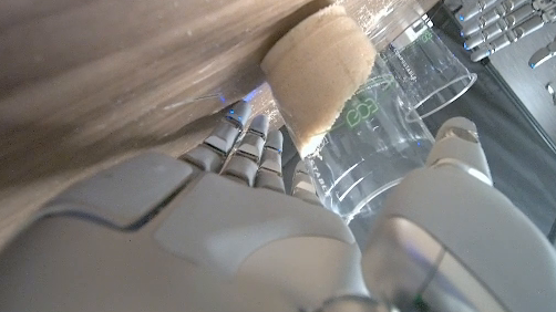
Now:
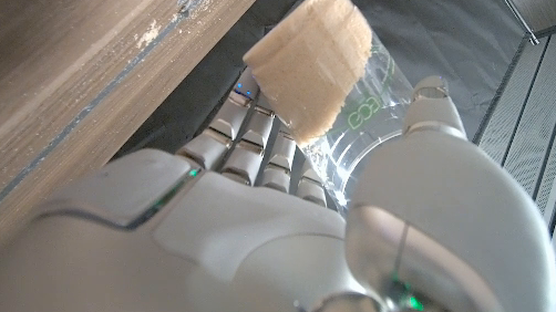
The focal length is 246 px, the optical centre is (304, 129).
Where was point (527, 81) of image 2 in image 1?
out of view
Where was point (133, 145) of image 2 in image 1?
hidden
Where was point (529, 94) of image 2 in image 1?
out of view
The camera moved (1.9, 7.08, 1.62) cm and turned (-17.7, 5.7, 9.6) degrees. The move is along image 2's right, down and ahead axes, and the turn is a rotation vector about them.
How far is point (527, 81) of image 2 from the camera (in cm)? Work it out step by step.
Same point in image 1: out of view, so can't triangulate
Estimated depth ≈ 189.3 cm
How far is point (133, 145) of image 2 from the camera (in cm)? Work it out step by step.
Same point in image 1: hidden, so can't triangulate
Estimated depth ≈ 50.0 cm
